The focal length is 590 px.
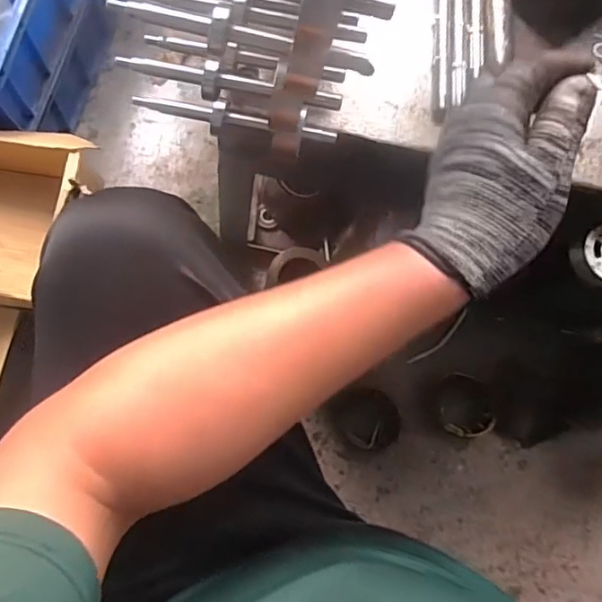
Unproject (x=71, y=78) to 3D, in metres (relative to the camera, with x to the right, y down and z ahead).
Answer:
(-0.350, -0.338, 0.826)

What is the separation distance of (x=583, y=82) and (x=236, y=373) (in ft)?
0.844

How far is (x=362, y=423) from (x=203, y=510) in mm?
429

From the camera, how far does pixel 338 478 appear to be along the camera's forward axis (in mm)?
871

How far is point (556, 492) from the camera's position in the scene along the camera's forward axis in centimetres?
89.9

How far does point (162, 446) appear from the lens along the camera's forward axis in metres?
0.332

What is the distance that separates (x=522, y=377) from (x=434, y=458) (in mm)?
169

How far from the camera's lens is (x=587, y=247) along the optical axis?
1.810 ft

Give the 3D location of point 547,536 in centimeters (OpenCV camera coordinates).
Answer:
(32.1, 30.8, 89.5)

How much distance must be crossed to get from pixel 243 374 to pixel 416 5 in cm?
37.0

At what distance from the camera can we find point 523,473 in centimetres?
90.0

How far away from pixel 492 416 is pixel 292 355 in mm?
624

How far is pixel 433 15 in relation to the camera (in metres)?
0.508

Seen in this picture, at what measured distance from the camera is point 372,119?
1.607 ft

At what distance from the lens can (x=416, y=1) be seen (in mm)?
510

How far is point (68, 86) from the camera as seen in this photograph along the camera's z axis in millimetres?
827

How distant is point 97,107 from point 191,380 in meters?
0.726

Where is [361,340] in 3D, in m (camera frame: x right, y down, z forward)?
(0.032, 0.020, 0.355)
